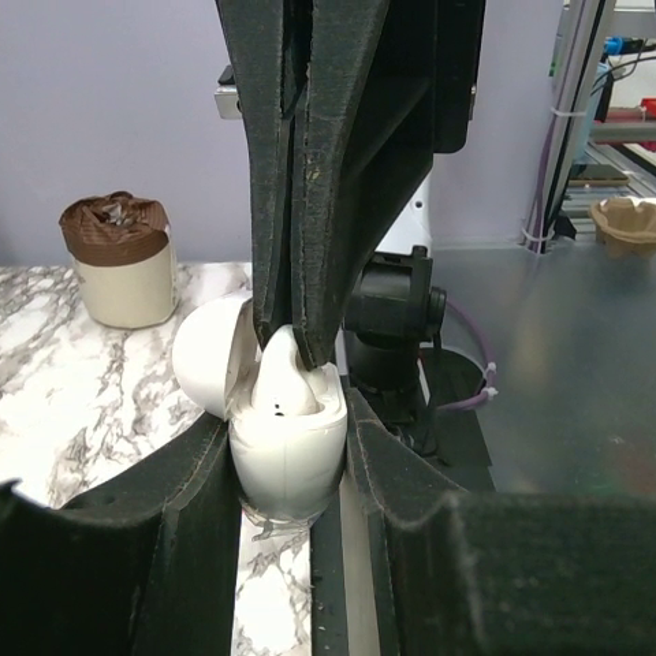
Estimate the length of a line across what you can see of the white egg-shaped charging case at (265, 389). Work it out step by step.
Actual span ≈ 4.9 cm
Edge pixels: (216, 301), (327, 501)
Span in the image = sqrt((327 - 216)^2 + (501 - 301)^2) = 229 px
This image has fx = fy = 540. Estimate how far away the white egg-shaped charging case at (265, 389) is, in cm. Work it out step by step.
Distance = focal length * actual span / span in the image = 540 * 4.9 / 229 = 11.6 cm
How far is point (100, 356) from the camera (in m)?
0.576
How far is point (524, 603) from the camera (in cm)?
3.4
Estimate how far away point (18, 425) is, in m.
0.496
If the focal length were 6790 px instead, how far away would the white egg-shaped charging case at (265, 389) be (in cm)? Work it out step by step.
Distance = focal length * actual span / span in the image = 6790 * 4.9 / 229 = 145.3 cm
